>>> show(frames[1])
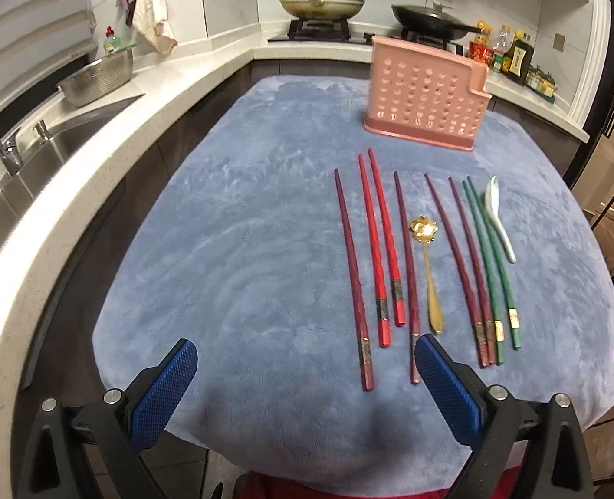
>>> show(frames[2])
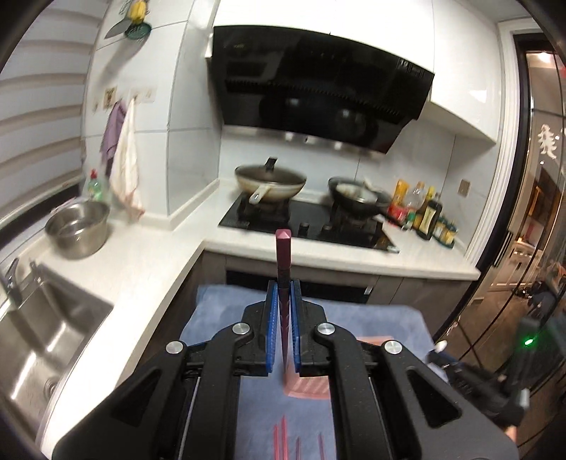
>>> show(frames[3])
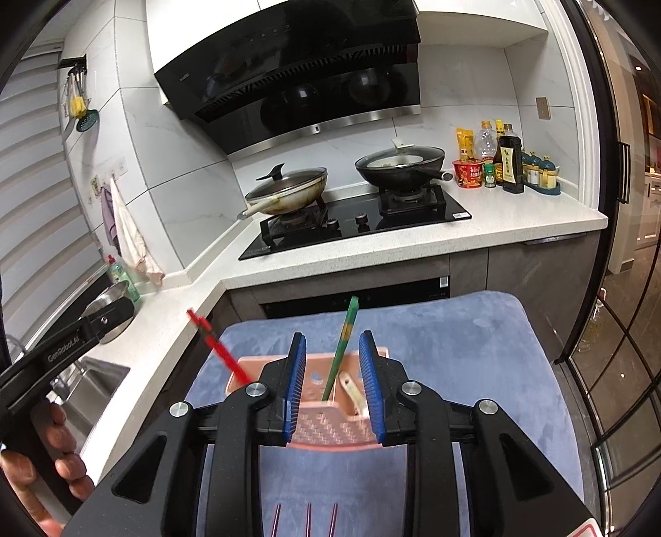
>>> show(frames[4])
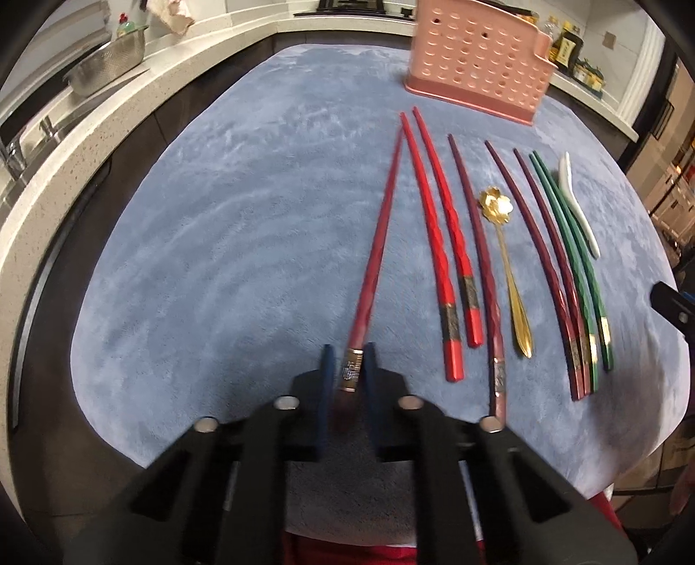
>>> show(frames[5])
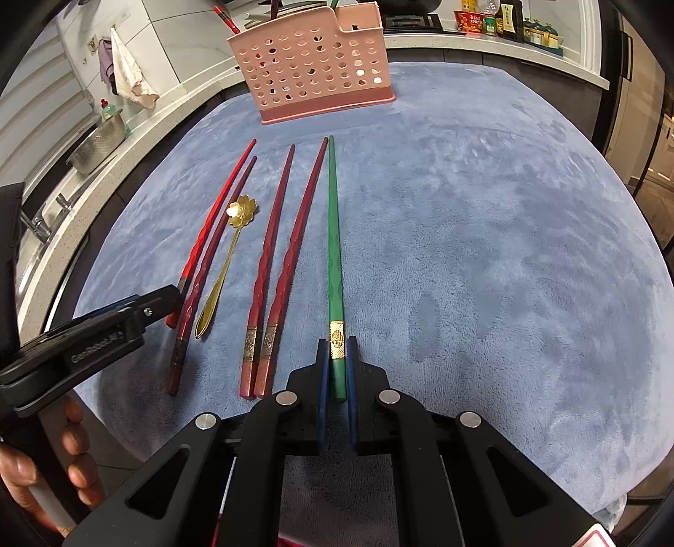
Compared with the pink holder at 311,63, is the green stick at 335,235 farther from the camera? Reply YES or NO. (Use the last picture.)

NO

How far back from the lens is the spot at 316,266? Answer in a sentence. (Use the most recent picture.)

The estimated depth of the spot at 316,266 from the camera is 15.7 cm.

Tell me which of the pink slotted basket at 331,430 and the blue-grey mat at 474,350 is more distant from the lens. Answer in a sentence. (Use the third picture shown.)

When the pink slotted basket at 331,430 and the blue-grey mat at 474,350 are compared by camera distance, the farther is the blue-grey mat.

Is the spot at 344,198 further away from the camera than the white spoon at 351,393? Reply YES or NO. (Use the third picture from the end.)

YES

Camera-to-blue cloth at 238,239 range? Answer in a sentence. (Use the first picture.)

The distance between the lens and the blue cloth at 238,239 is 25.0 cm.

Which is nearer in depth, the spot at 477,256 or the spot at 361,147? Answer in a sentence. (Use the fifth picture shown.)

Of the spot at 477,256 and the spot at 361,147, the shallower in depth is the spot at 477,256.

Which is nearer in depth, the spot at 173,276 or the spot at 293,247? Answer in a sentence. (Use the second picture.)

When the spot at 173,276 and the spot at 293,247 are compared by distance to the camera, the closer is the spot at 173,276.

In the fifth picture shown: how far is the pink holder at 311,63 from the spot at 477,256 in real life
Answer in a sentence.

As the crow flies, the spot at 477,256 to the pink holder at 311,63 is 28.2 cm.

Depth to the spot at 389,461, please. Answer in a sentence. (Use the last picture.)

The depth of the spot at 389,461 is 9.3 cm.

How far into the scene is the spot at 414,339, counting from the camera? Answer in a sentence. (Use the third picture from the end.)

Relative to the camera, the spot at 414,339 sits at a depth of 43.8 cm.

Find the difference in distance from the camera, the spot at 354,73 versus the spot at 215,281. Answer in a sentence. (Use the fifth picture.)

The spot at 354,73 is farther from the camera than the spot at 215,281 by 6.5 cm.

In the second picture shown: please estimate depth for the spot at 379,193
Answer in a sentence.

Relative to the camera, the spot at 379,193 sits at a depth of 97.4 cm.

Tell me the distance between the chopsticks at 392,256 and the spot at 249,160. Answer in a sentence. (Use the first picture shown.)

Measured point to point, the chopsticks at 392,256 and the spot at 249,160 are 21.4 cm apart.

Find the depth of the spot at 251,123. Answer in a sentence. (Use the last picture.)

From where the picture was taken, the spot at 251,123 is about 32.8 cm away.

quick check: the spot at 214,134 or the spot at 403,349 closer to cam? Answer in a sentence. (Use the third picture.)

Of the two, the spot at 214,134 and the spot at 403,349, the one nearest the camera is the spot at 403,349.

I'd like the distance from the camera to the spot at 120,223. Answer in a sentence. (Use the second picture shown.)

The z-distance from the camera to the spot at 120,223 is 69.3 cm.

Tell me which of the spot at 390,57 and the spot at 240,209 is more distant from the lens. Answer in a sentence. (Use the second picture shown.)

Of the spot at 390,57 and the spot at 240,209, the one farther from the camera is the spot at 240,209.

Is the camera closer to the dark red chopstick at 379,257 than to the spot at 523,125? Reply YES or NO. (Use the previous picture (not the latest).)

YES

